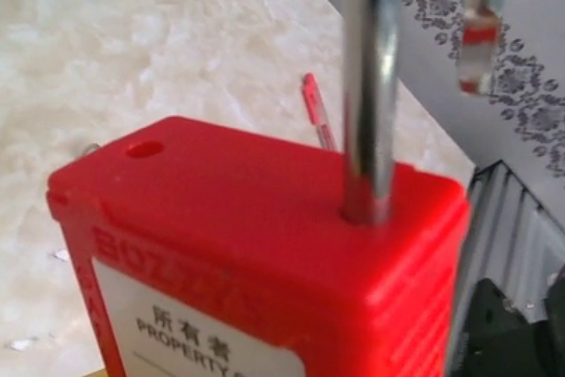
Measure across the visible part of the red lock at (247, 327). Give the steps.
Physical span ≈ 4.3 cm
Edges: (85, 302), (442, 357)
Span in pixels = √((442 − 85)² + (357 − 302)²) = 361 px
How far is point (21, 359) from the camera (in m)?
0.253
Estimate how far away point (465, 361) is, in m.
0.436
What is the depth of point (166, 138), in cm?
7.1
